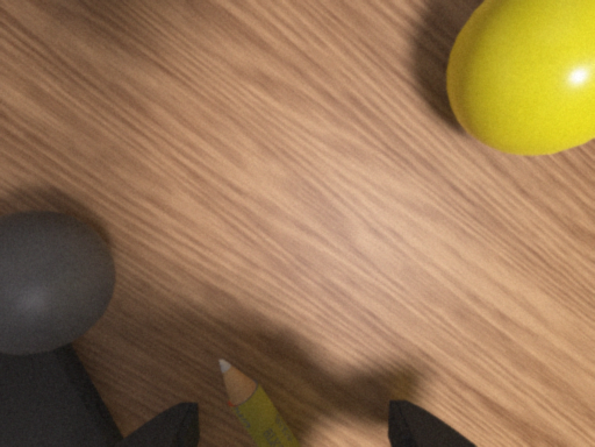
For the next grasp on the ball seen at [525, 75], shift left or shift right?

right

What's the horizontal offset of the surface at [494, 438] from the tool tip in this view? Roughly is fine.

right: 3 inches

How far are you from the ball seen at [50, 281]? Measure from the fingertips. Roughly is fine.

~4 inches

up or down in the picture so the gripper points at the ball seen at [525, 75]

up

